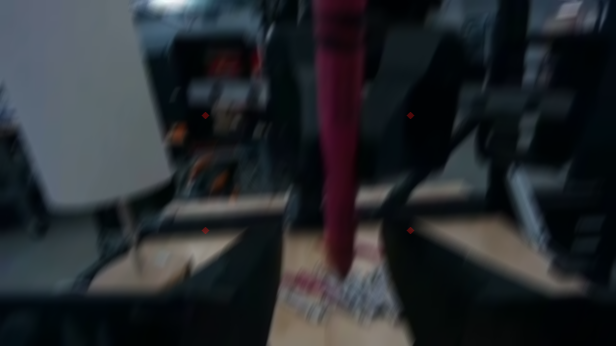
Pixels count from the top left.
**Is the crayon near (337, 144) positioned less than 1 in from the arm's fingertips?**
No

